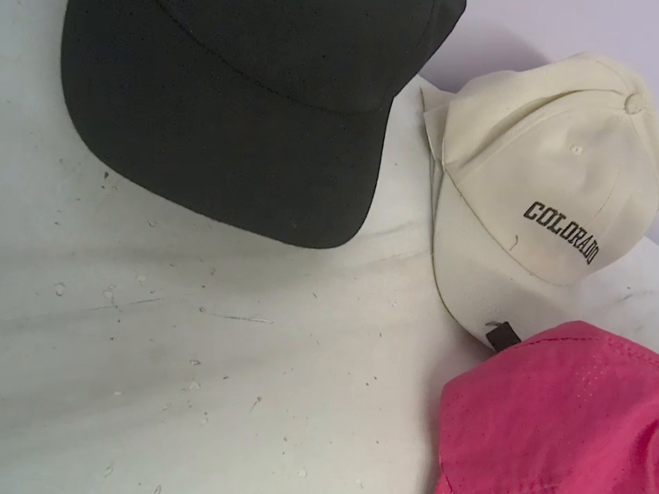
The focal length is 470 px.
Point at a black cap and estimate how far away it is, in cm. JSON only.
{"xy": [257, 18], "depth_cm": 22.8}
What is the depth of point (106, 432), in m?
0.201
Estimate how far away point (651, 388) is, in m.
0.249
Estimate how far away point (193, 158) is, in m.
0.226
